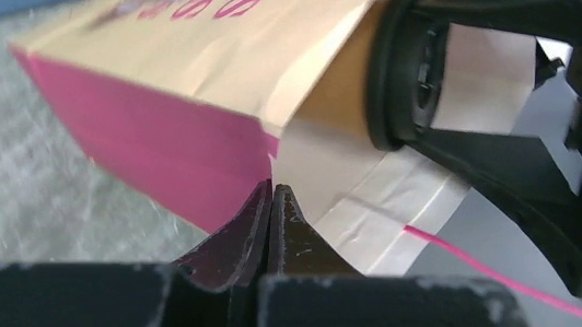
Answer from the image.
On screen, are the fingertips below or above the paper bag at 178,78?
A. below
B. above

A. below

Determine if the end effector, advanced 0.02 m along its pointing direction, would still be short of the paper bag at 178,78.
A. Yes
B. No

A. Yes

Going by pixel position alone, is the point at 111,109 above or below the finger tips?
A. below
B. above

B. above

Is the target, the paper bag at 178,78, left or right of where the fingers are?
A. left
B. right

A. left

